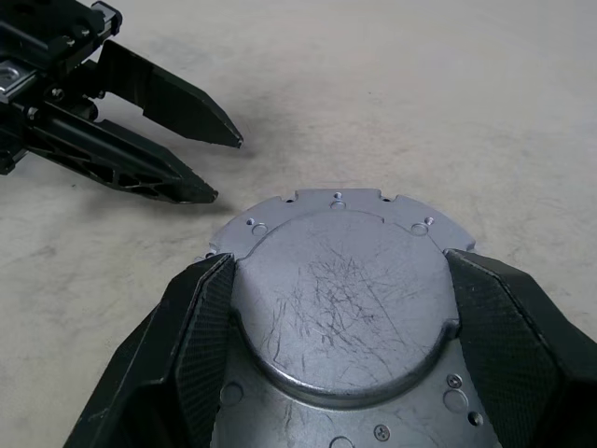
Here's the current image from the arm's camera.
[request] what depth is the lid at pixel (340, 281) at
Use a full sentence.
[reply] The lid at pixel (340, 281) has a depth from the camera of 9.8 centimetres.
[request] distance camera the motor housing at pixel (340, 309)
Use a full sentence.
[reply] In camera coordinates, the motor housing at pixel (340, 309) has a depth of 9.2 centimetres.
[request] Find the real distance, not the image one, between the motor housing at pixel (340, 309) and the lid at pixel (340, 281). Use a full sentence.
[reply] The distance of the motor housing at pixel (340, 309) from the lid at pixel (340, 281) is about 0.8 centimetres.
[request] Say the depth of pixel (274, 396). Use a full sentence.
[reply] The image puts pixel (274, 396) at a depth of 8.3 centimetres.
[request] How far away from the viewer does pixel (312, 390) sit? Use a full sentence.
[reply] Pixel (312, 390) has a depth from the camera of 7.9 centimetres.
[request] Where along the depth axis is pixel (34, 49), counting from the camera? Use a full sentence.
[reply] Measured from the camera, pixel (34, 49) is 12.4 centimetres away.
